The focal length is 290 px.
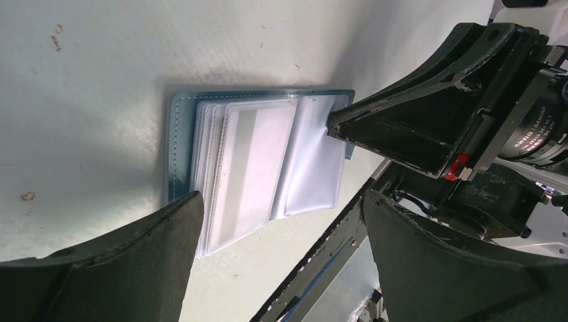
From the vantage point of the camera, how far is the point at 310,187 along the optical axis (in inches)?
9.06

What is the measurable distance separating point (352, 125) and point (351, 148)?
0.206ft

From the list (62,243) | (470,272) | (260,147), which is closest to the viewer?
(470,272)

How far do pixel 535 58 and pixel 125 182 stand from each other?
0.754ft

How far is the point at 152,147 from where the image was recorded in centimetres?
13.2

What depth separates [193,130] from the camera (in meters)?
0.142

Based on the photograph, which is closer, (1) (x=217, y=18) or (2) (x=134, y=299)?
(2) (x=134, y=299)

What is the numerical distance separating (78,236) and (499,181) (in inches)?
15.53

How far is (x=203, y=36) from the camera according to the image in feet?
0.416

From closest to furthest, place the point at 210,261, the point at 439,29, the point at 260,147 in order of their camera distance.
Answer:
the point at 260,147
the point at 210,261
the point at 439,29

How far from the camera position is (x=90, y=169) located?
11.7cm

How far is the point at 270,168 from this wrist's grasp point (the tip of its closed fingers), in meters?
0.040

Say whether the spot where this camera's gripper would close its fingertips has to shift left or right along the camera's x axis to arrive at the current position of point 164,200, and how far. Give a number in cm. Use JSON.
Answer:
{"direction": "left", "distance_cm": 6.2}

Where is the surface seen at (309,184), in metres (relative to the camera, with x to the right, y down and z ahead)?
(0.018, 0.017, 0.226)

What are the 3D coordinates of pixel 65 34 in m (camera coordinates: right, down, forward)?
(-0.072, -0.042, 0.093)

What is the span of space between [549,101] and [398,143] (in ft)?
0.313

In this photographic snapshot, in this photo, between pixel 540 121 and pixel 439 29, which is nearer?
pixel 540 121

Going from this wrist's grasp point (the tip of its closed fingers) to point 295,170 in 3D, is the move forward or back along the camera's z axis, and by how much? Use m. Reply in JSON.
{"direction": "forward", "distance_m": 0.058}

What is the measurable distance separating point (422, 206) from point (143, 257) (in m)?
0.376

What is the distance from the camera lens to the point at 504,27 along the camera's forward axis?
0.547 feet

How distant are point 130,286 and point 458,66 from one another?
0.203 metres

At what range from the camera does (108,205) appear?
0.426 feet

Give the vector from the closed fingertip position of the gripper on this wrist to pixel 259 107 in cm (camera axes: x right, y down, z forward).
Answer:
(-1.3, -4.7, 0.6)

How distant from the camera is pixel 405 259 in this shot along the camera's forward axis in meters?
0.097

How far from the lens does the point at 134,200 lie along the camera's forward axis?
138 mm

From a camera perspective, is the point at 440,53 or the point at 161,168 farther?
the point at 440,53

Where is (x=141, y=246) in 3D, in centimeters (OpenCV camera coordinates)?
(-4.3, 2.5, 8.5)
